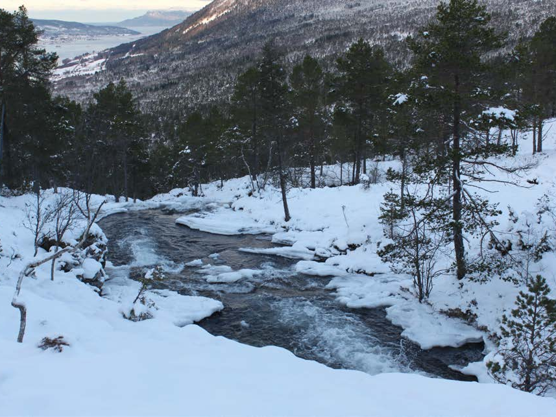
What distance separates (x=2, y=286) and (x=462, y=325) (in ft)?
43.3

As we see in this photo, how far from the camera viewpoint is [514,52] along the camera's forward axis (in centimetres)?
1080

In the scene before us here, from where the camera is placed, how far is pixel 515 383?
23.0 feet

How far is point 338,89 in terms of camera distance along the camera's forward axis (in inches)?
998

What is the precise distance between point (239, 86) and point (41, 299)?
2452 centimetres

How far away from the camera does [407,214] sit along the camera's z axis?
1231 cm

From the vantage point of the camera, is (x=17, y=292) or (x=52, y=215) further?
(x=52, y=215)

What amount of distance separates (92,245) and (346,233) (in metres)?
12.7

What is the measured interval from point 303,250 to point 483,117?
10.9 meters

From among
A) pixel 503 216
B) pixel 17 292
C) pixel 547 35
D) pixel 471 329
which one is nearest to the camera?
pixel 17 292

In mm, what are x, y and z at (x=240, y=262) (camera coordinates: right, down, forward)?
(-1882, 2721, 17902)

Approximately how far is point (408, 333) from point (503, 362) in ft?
10.7

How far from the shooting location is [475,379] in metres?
9.21

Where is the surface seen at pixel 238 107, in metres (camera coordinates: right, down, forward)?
(-3.59, -9.16, 32.43)

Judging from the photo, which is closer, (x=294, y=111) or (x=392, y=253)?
(x=392, y=253)

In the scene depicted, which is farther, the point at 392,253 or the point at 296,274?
the point at 296,274

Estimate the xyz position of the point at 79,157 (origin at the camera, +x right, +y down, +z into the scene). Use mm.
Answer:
(-14707, -3797, 26418)

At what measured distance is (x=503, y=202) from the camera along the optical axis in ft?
56.6

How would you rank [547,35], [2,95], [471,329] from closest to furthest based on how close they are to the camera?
[471,329]
[2,95]
[547,35]

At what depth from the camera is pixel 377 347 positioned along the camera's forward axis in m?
10.5

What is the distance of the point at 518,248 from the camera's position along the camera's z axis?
40.1 feet

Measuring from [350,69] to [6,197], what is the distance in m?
23.0

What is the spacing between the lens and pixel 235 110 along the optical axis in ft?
104
